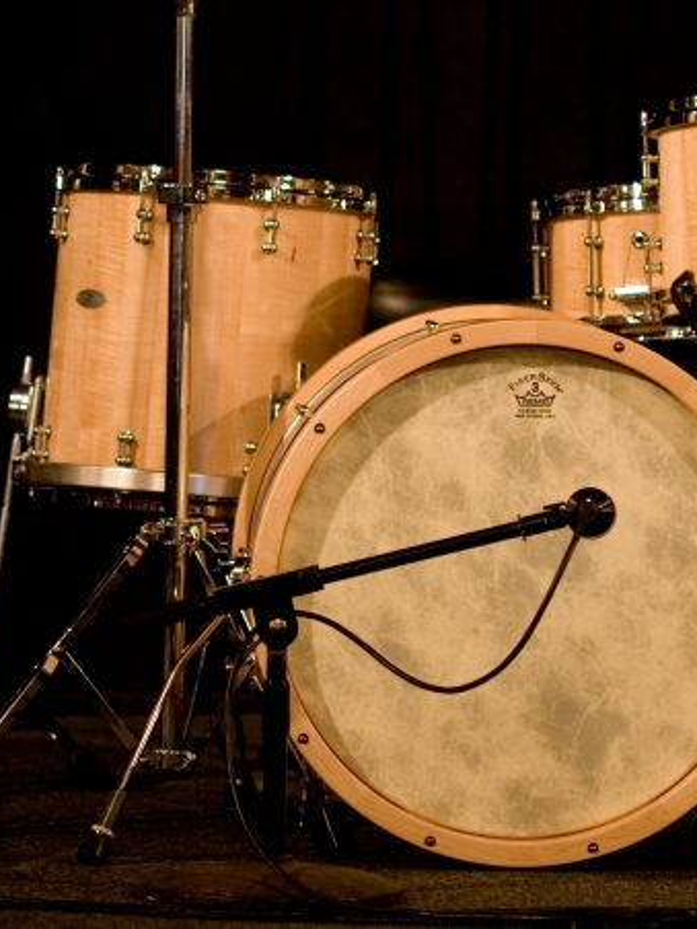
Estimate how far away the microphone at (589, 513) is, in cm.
603.9
